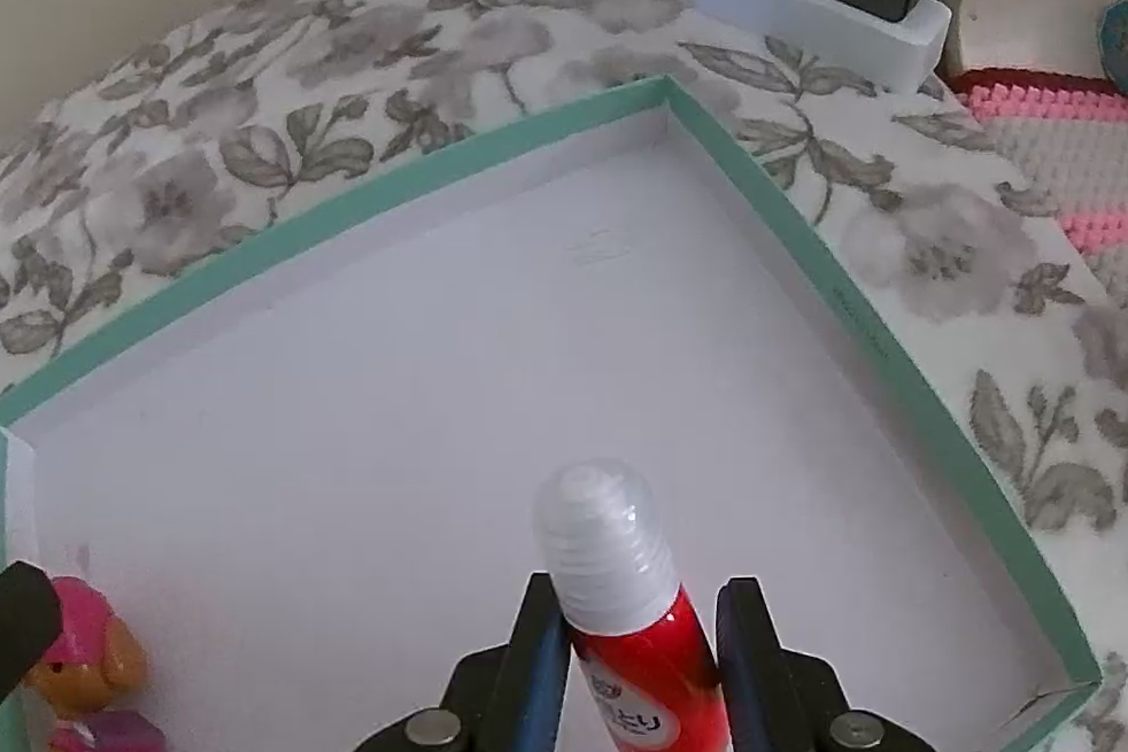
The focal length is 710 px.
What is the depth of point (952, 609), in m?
0.166
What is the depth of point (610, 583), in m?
0.097
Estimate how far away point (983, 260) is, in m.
0.219
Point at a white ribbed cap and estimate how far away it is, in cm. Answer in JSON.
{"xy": [607, 556], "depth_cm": 9.6}
